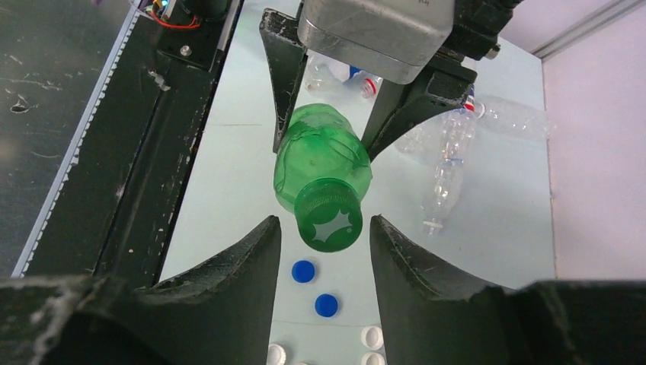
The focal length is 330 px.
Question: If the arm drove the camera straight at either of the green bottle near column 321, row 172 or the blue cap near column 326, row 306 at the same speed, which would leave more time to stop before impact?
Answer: The blue cap

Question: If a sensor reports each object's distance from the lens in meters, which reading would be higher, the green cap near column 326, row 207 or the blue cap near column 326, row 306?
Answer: The blue cap

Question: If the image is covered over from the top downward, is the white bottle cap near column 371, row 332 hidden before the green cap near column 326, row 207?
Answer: No

